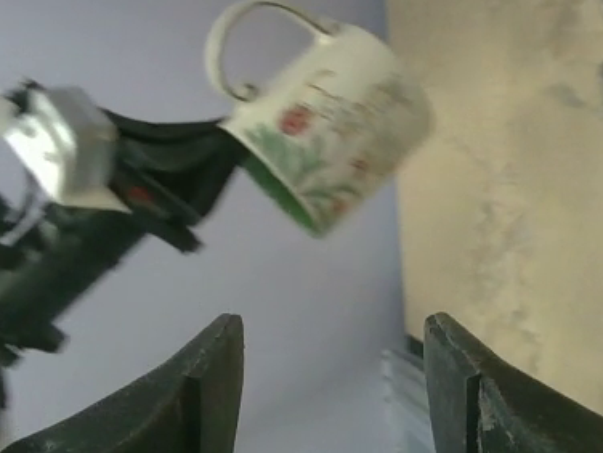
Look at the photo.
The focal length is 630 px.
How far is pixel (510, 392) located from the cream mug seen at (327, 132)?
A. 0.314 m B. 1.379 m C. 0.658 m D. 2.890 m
A
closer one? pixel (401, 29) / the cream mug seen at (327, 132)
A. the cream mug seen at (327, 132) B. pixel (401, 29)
A
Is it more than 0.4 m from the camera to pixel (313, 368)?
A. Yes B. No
A
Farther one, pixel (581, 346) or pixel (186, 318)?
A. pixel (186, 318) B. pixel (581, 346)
A
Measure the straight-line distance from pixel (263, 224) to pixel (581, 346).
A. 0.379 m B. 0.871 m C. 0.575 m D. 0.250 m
A
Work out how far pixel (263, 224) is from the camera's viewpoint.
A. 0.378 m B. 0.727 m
B
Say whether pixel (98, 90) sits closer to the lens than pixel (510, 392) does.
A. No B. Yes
A
